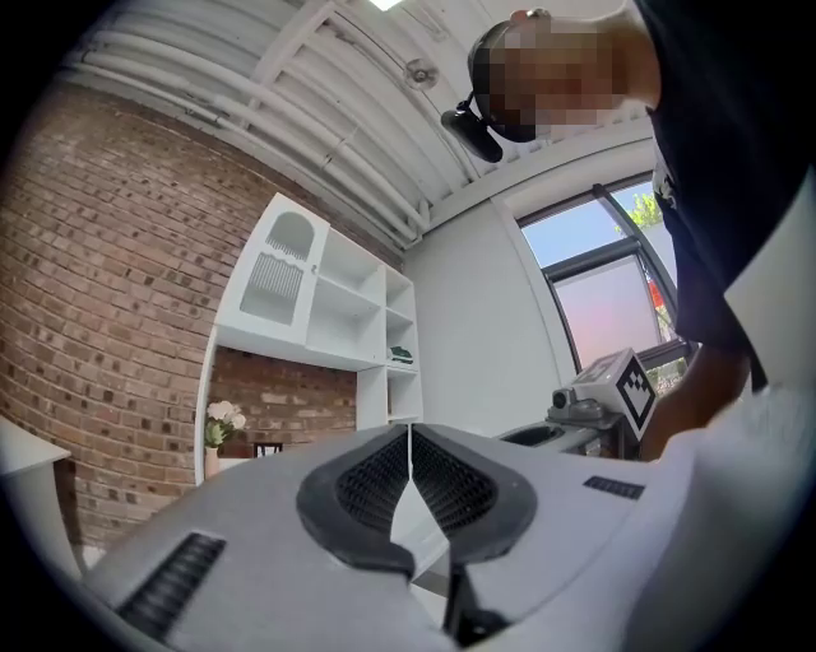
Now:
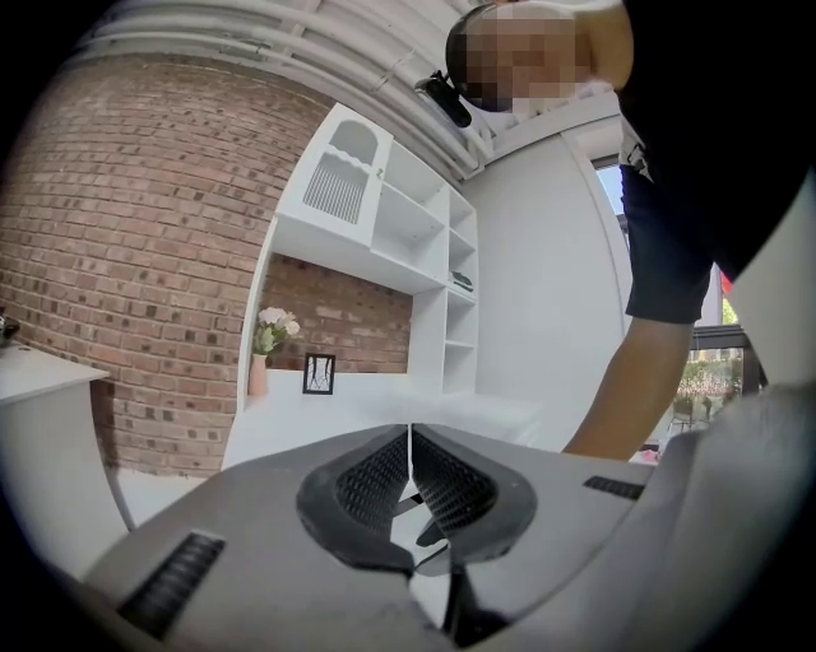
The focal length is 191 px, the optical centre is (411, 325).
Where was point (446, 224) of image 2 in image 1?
[383, 304]
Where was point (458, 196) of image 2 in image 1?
[394, 272]
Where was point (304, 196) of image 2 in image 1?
[241, 299]
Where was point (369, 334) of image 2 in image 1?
[315, 414]
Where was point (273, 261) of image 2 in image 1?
[219, 352]
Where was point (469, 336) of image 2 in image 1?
[414, 407]
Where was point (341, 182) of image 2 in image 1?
[277, 280]
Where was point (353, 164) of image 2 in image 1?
[288, 262]
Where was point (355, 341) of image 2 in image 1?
[301, 424]
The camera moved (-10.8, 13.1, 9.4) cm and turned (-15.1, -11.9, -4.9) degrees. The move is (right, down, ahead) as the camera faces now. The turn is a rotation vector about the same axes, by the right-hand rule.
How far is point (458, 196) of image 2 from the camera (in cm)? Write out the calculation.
Same point in image 1: (394, 272)
Lens distortion: too large to triangulate
Estimated depth ≈ 107.0 cm
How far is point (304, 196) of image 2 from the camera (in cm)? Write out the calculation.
Same point in image 1: (241, 299)
Lens distortion: too large to triangulate
Estimated depth ≈ 46.9 cm
